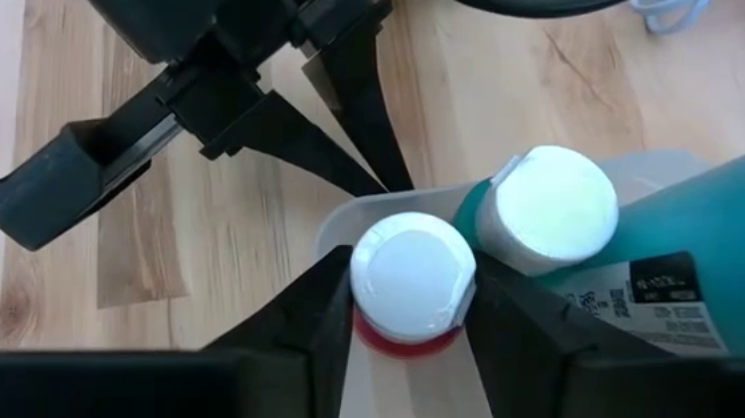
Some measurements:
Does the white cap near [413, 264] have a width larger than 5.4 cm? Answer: no
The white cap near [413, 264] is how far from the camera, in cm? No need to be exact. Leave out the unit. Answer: 9
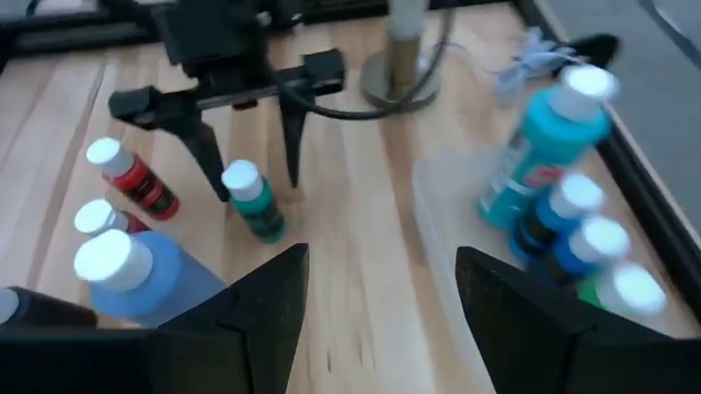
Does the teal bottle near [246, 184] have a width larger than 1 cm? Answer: yes
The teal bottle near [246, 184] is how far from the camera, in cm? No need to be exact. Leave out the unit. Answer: 27
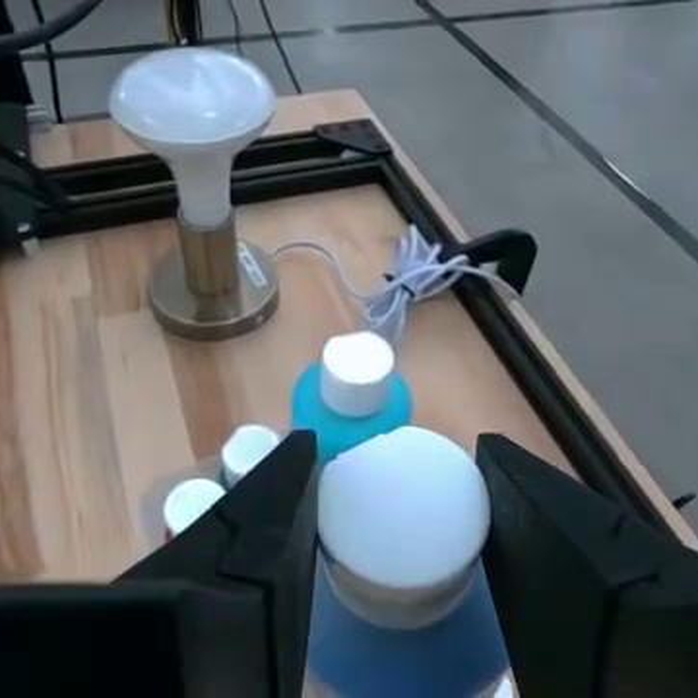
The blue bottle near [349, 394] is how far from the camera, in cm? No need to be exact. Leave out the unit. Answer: 24
